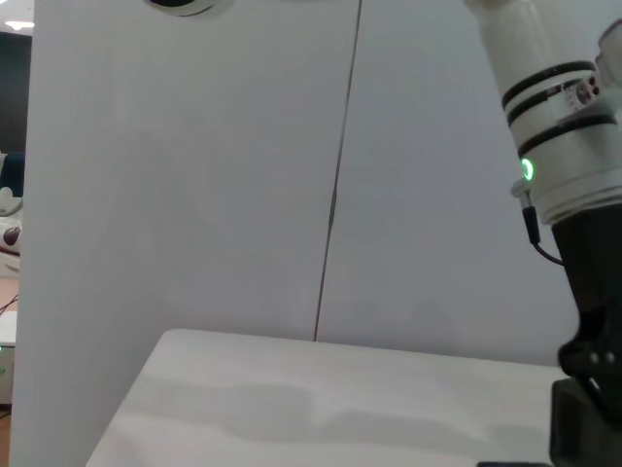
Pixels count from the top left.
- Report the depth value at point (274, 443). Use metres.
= 0.493
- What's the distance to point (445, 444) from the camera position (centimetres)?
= 53.3
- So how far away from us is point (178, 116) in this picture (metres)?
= 0.710
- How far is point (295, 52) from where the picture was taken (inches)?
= 27.8
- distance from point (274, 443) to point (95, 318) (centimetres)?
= 36.0
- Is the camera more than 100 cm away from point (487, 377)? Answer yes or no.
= No
